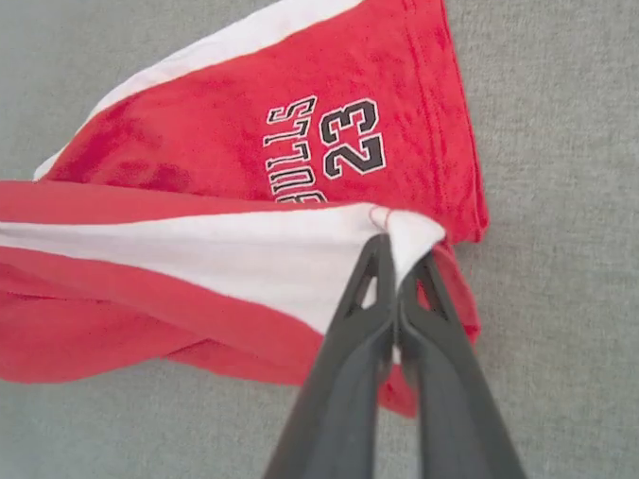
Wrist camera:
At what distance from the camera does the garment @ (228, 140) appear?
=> 256 mm from the camera.
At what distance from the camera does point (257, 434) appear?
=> 237 mm from the camera.
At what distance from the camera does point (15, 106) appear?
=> 410 mm from the camera.
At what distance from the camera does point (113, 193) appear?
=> 221 mm from the camera.
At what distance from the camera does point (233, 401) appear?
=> 247 mm from the camera.
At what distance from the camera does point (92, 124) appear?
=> 303 mm from the camera.
